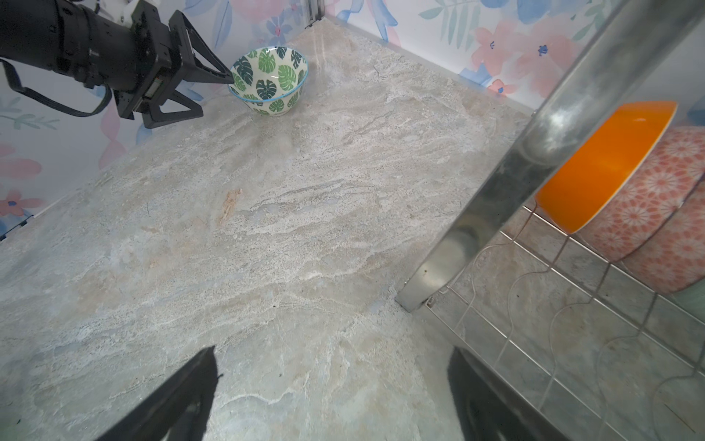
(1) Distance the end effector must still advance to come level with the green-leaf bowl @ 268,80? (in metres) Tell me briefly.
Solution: 0.416 meters more.
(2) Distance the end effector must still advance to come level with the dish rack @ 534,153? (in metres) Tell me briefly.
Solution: 0.044 meters more.
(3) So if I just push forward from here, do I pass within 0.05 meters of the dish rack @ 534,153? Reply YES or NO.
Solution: NO
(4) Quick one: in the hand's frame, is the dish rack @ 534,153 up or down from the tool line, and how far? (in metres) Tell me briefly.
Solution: It's 0.064 meters up.
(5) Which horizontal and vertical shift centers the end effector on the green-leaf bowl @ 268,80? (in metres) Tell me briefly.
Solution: Roughly 0.104 meters left and 0.097 meters up.
